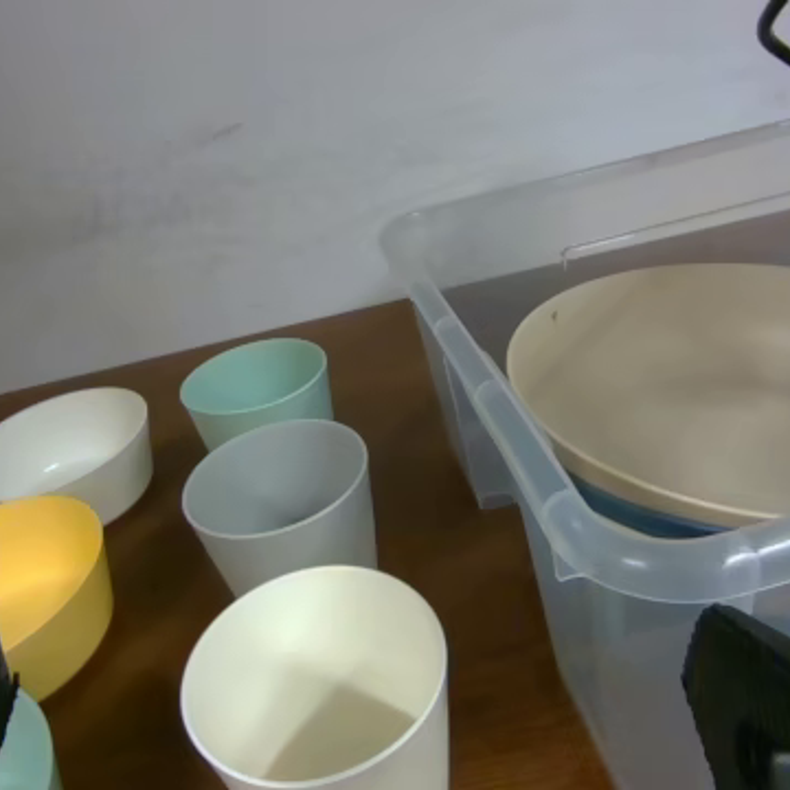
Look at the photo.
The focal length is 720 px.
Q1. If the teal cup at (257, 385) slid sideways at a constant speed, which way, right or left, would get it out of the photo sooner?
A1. Left

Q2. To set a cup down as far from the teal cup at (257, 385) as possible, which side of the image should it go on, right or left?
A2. Right

